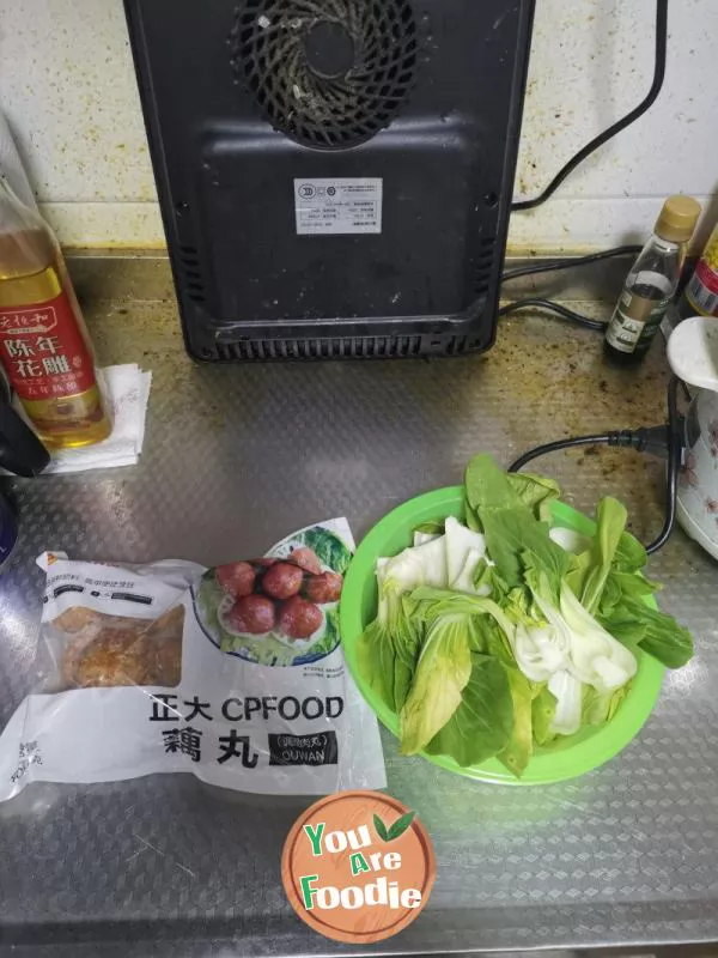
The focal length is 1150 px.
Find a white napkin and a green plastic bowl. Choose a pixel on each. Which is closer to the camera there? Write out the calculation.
White napkin: pixel (123, 429), depth ≈ 96.5 cm
Green plastic bowl: pixel (488, 771), depth ≈ 75.2 cm
Comparison: 75.2 < 96.5
Answer: green plastic bowl
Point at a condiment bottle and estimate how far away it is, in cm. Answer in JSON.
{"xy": [651, 282], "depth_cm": 95.4}
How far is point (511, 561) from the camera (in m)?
0.807
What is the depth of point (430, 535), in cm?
85.5
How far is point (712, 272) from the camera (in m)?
0.947
